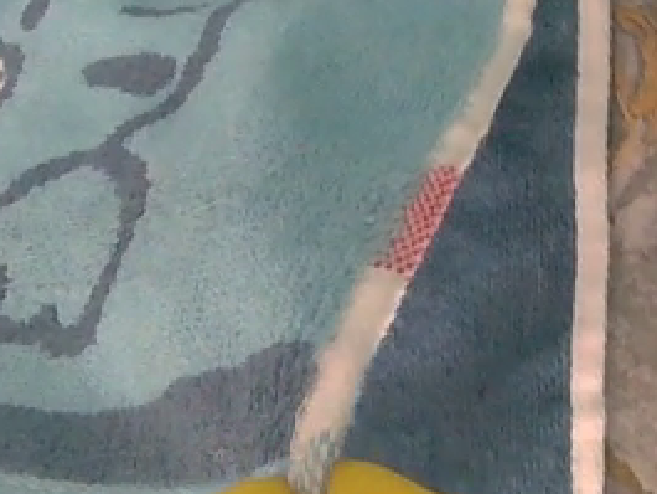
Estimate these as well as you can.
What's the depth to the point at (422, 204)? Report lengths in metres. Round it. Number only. 0.13
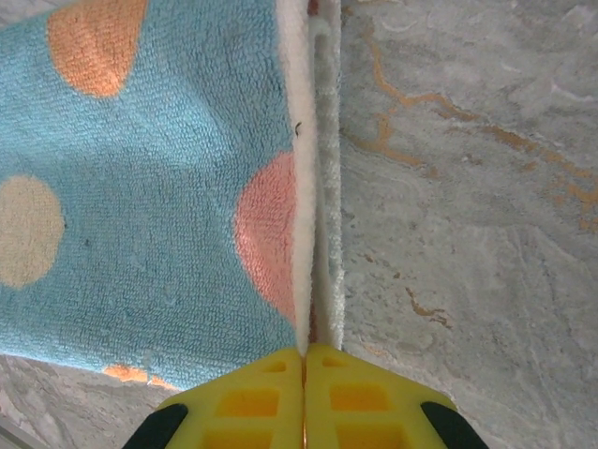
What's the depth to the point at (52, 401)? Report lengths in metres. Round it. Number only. 0.19
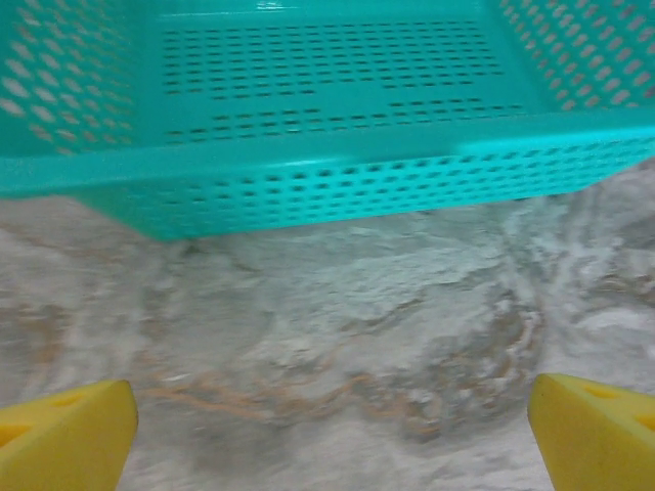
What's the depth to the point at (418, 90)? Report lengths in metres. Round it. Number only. 0.29
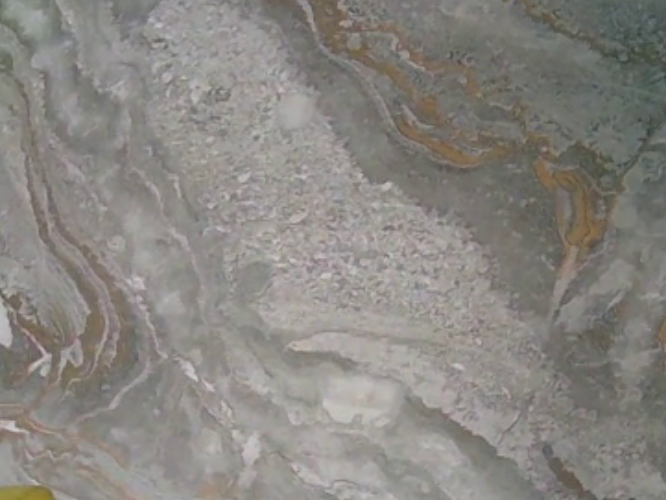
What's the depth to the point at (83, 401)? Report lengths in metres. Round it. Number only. 0.24
